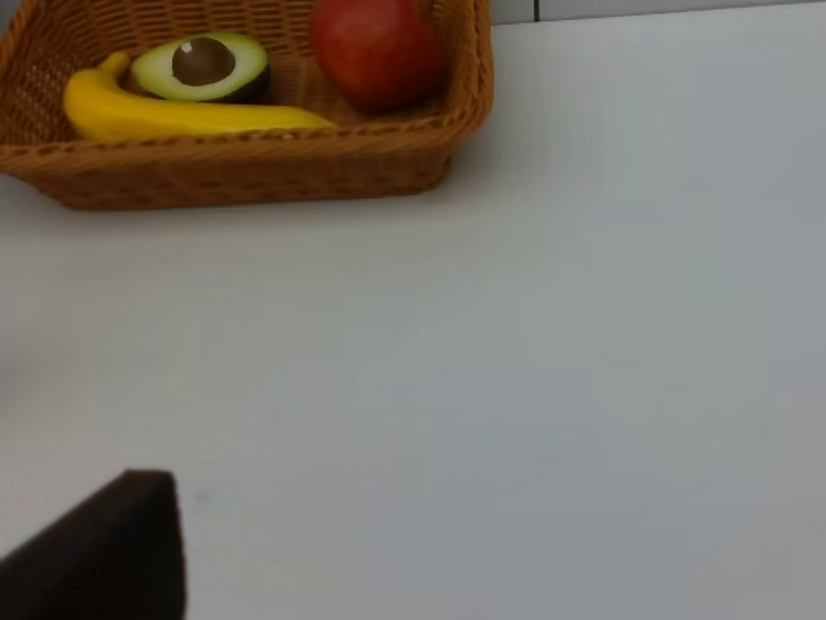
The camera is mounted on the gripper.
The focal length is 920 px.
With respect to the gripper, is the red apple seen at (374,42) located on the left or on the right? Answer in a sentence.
In the photo, the red apple seen at (374,42) is found to the left of the gripper.

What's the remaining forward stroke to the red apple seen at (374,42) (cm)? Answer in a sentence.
The gripper's remaining advance to be level with the red apple seen at (374,42) is 44.4 centimeters.

